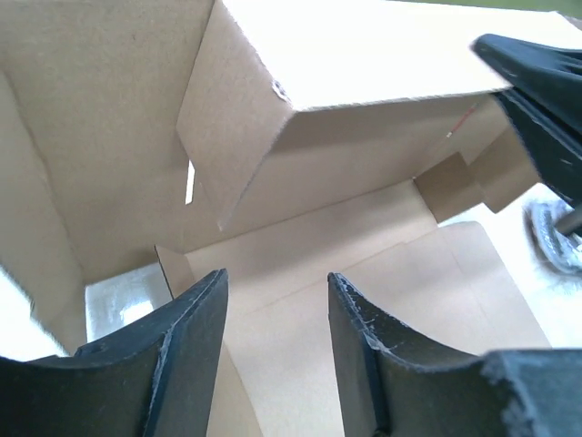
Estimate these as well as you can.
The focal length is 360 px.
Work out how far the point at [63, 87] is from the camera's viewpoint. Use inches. 4.5 in.
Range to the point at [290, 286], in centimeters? 28.3 cm.
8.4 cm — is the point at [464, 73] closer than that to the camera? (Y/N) N.
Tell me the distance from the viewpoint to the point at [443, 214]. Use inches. 14.7 in.
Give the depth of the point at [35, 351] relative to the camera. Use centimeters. 20.2 cm.
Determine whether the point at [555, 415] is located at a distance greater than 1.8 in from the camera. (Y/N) N.
